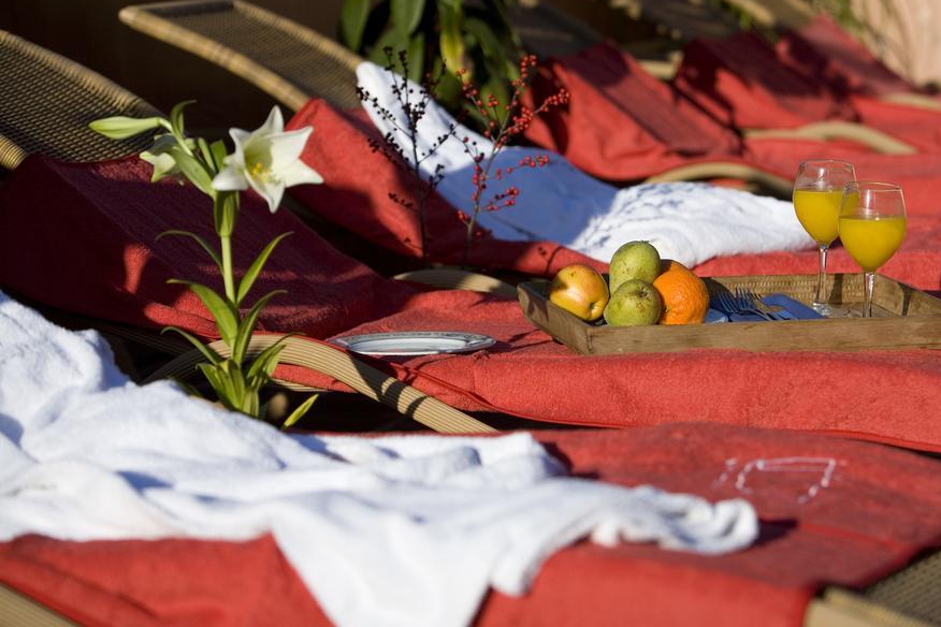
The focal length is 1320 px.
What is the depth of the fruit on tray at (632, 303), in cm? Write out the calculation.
Opposite edges: (604, 311), (662, 311)
Actual size ≈ 10.7 cm
Size in pixels = 662 − 604 = 58 px
Distance = focal length × actual size ÷ size in pixels = 1320 × 10.7 ÷ 58 = 243.5 cm
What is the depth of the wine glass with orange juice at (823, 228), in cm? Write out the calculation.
Opposite edges: (844, 161), (816, 311)
Actual size ≈ 28.8 cm
Size in pixels = √((844 − 816)² + (311 − 161)²) = 153 px
Distance = focal length × actual size ÷ size in pixels = 1320 × 28.8 ÷ 153 = 248.5 cm
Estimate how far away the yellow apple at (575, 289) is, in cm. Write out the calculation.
Opposite edges: (554, 276), (606, 305)
Actual size ≈ 11.3 cm
Size in pixels = √((606 − 554)² + (305 − 276)²) = 60 px
Distance = focal length × actual size ÷ size in pixels = 1320 × 11.3 ÷ 60 = 248.6 cm
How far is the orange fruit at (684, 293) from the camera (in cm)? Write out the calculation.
Opposite edges: (675, 261), (675, 325)
Actual size ≈ 12.1 cm
Size in pixels = 325 − 261 = 64 px
Distance = focal length × actual size ÷ size in pixels = 1320 × 12.1 ÷ 64 = 249.6 cm
